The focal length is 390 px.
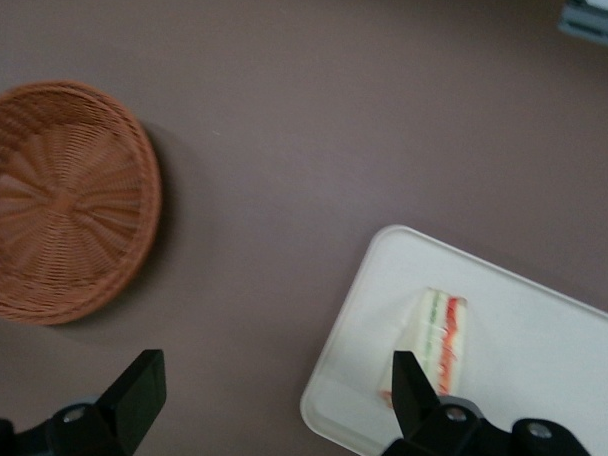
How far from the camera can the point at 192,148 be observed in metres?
0.502

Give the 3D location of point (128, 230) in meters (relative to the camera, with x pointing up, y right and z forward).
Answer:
(-0.003, -0.220, 0.490)

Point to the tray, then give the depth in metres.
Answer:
(533,367), 0.433 metres

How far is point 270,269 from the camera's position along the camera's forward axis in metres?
0.479

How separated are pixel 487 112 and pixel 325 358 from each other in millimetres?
354

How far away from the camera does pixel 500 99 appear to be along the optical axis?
1.513 feet

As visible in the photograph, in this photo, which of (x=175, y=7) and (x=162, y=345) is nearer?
(x=162, y=345)

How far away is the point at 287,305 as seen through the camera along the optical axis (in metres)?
0.473

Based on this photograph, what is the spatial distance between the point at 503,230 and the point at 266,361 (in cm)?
32.3

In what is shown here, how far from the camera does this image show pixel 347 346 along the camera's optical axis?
18.08 inches

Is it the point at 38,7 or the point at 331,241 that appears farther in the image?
the point at 38,7

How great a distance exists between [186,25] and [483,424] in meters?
0.564

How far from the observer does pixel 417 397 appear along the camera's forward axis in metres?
0.113

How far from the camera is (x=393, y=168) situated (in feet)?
1.543

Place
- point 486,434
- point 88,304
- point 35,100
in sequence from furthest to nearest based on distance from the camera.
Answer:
point 35,100, point 88,304, point 486,434

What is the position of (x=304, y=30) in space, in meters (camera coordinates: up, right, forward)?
(0.253, 0.001, 0.497)

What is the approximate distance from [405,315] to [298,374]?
146 millimetres

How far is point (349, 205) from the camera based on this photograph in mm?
473
